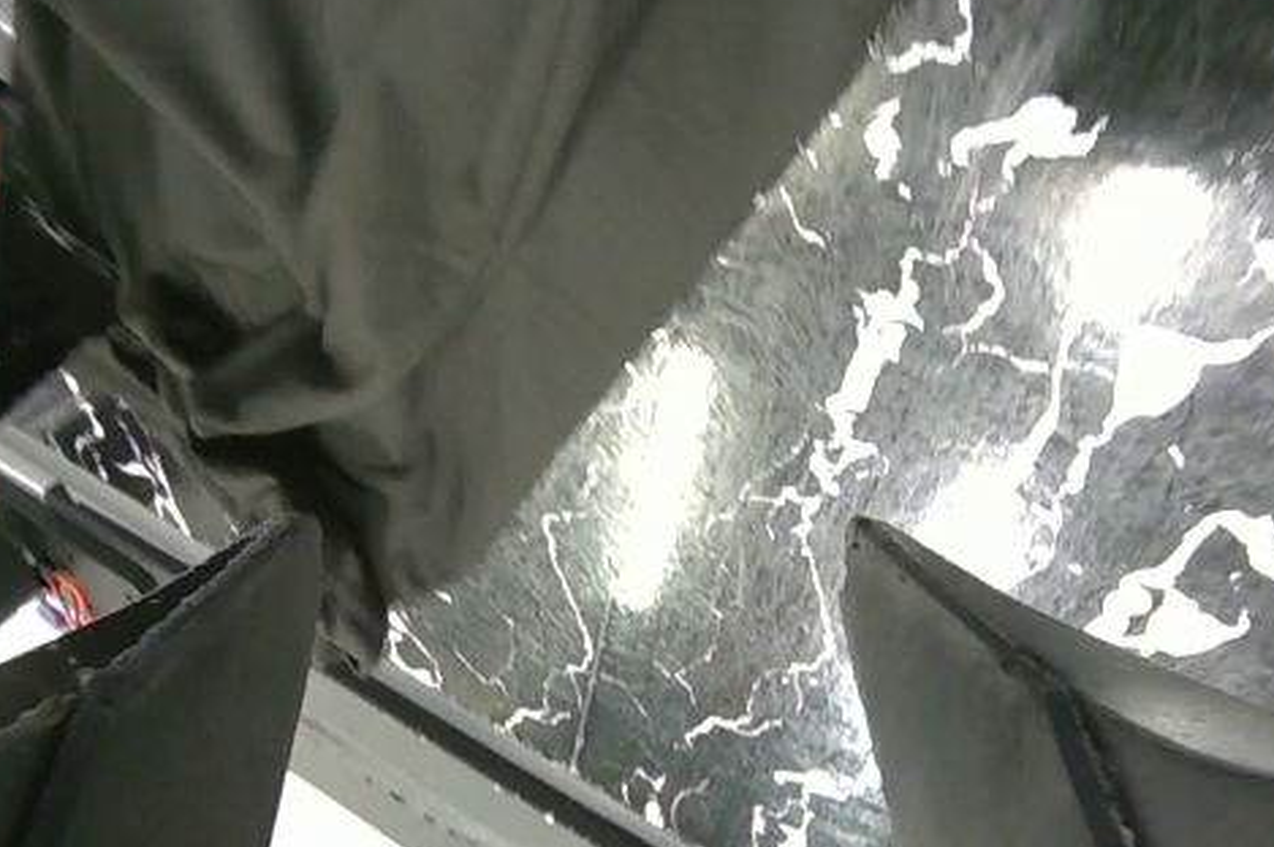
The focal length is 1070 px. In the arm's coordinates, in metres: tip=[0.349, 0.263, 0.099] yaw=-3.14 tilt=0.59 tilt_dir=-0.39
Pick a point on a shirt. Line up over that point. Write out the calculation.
Shirt: pixel (471, 96)
Spot straight below the gripper: (811, 266)
Error right in the picture ≈ -0.071 m
Error up in the picture ≈ 0.024 m
Picture right, in the arm's axes = (cos(yaw), sin(yaw)) = (cos(-3.14), sin(-3.14)) = (-1.000, -0.002)
Picture up, in the arm's axes = (-sin(yaw), cos(yaw)) = (0.002, -1.000)
Move = error right · picture right + error up · picture up = -0.071 · (-1.000, -0.002) + 0.024 · (0.002, -1.000) = (0.071, -0.024) m
Target = tip + move = (0.349, 0.263) + (0.071, -0.024) = (0.420, 0.239) m
Length of the move = √(0.071² + (-0.024)²) = 0.075 m
Lined up to begin with (within 0.02 m)? 0.075 ≥ 0.02, so no
